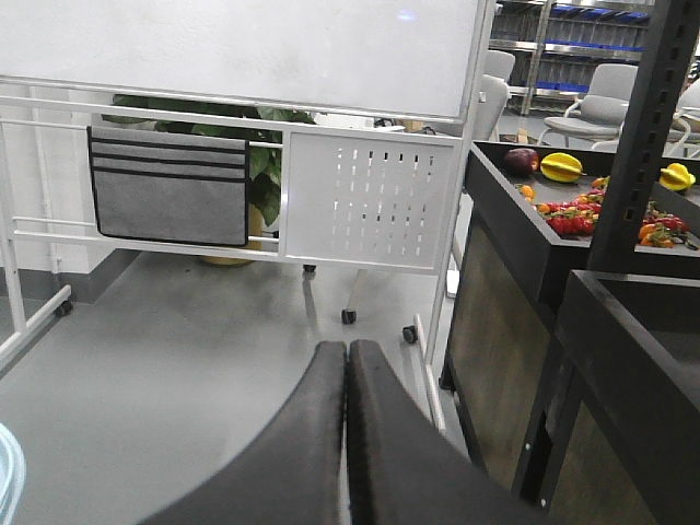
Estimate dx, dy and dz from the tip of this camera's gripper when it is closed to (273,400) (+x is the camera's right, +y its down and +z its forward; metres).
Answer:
(-0.212, 0.417, 1.451)

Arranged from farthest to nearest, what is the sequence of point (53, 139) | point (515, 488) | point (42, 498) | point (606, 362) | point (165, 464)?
point (53, 139) > point (165, 464) > point (42, 498) > point (515, 488) > point (606, 362)

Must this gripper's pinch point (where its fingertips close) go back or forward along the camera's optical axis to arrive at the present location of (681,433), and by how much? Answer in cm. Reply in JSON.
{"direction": "forward", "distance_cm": 37.7}

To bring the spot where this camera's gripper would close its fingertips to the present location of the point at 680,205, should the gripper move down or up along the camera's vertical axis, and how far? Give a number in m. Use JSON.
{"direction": "up", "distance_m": 0.108}

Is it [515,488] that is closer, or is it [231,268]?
[515,488]

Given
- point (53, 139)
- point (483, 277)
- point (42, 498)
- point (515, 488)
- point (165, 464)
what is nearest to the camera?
point (515, 488)

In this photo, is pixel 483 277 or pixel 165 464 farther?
pixel 483 277

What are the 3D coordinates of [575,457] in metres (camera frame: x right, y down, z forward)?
(0.329, 0.304, 0.785)

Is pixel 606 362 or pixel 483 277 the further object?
pixel 483 277

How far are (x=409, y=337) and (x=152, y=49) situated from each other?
47.20 inches

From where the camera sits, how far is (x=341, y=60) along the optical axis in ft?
4.317

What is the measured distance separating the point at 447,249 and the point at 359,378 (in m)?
1.403

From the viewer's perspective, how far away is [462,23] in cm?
128.7

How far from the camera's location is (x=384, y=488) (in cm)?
6.6

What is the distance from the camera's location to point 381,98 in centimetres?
134.3

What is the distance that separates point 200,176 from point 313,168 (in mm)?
291

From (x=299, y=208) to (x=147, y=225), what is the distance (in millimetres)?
414

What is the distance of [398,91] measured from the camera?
1337 mm

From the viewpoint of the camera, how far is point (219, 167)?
1.393m

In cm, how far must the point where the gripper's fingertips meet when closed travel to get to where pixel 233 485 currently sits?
5.5

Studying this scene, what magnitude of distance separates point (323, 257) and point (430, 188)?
1.161ft

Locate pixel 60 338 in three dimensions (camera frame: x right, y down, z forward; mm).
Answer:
(-921, 296, 1759)

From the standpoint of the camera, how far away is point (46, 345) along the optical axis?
1.720 metres

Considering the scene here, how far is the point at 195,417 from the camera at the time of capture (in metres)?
1.484

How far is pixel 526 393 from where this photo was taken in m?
1.123

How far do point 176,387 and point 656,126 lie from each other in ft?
4.531

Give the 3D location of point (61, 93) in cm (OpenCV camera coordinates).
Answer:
(-87.0, -46.8, 166.5)
